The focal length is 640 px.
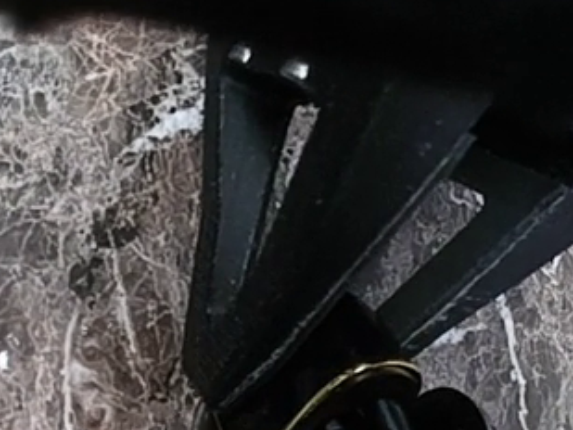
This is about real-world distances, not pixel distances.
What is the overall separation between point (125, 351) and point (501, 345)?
0.147 meters

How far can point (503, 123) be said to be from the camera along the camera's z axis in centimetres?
11.0

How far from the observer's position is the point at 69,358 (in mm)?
172

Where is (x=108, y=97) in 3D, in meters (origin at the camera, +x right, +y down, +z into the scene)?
(-0.056, -0.035, 0.191)

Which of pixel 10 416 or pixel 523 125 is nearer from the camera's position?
pixel 523 125

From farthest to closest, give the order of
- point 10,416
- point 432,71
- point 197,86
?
1. point 197,86
2. point 10,416
3. point 432,71

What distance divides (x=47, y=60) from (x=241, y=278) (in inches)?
4.34

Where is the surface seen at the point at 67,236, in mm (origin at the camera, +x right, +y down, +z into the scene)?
(-64, 7, 178)

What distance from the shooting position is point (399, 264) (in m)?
0.228

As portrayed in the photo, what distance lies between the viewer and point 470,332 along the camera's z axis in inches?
9.30

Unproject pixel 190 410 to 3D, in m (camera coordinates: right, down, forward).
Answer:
(-0.030, 0.058, 0.184)

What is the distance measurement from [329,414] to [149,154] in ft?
0.378

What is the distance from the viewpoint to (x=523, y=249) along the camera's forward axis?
11.1 cm

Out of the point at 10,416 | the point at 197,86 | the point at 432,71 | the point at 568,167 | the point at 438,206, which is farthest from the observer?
the point at 438,206

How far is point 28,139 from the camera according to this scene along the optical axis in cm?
17.8

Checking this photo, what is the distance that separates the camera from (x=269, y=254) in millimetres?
105

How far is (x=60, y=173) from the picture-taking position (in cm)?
18.0

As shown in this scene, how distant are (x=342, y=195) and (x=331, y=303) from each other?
0.020 metres

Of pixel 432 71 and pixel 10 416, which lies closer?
pixel 432 71

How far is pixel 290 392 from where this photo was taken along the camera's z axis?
0.107 m

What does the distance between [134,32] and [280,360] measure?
13.3 cm

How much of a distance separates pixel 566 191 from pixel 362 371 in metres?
0.048
